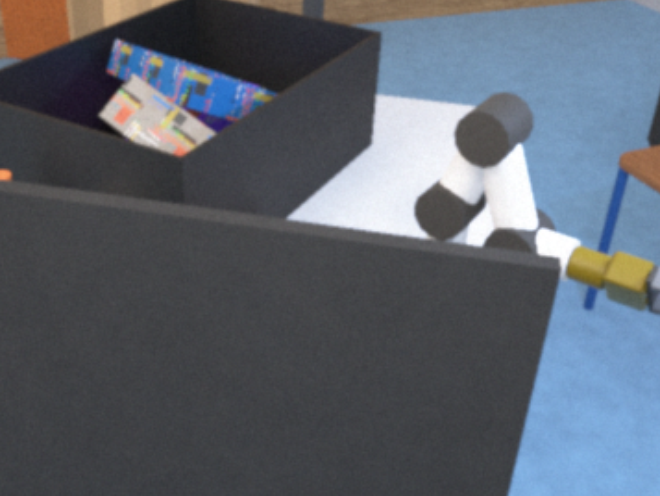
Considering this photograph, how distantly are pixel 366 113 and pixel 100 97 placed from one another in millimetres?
473

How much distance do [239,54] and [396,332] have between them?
105.3 centimetres

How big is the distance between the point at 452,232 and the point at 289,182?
35.6cm

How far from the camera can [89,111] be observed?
1.485 meters

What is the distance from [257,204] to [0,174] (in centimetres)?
36.0

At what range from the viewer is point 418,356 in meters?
0.768

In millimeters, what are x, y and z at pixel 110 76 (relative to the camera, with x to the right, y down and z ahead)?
(-385, -299, 1506)

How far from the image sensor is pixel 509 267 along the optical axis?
0.704 m

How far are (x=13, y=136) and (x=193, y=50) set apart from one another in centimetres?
59.1

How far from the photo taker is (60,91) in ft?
4.608

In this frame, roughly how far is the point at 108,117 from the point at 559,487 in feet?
3.926

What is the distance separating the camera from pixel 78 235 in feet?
2.507

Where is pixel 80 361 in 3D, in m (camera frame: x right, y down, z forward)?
(-0.244, 0.111, 0.844)

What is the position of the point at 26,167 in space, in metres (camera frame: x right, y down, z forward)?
(-0.426, -0.113, 1.213)

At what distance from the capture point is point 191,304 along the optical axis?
0.782 metres

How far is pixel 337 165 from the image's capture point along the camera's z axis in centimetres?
152.1

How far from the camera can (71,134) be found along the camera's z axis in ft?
3.739

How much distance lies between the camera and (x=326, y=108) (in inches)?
55.42
